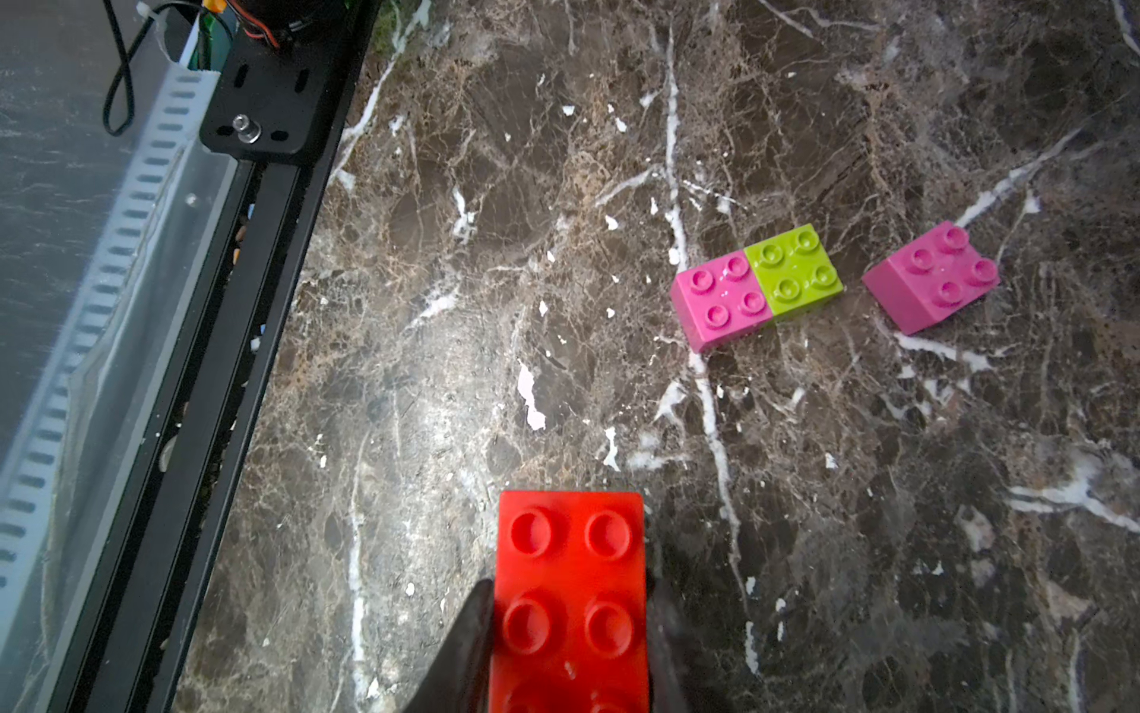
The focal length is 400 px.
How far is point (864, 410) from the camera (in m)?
0.177
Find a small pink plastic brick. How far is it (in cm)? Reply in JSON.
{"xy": [936, 275], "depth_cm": 16.6}
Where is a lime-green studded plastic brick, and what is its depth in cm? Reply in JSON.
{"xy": [789, 261], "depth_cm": 17.3}
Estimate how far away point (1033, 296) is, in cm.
17.9
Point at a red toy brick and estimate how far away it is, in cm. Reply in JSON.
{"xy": [567, 657], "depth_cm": 7.8}
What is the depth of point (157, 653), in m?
0.187
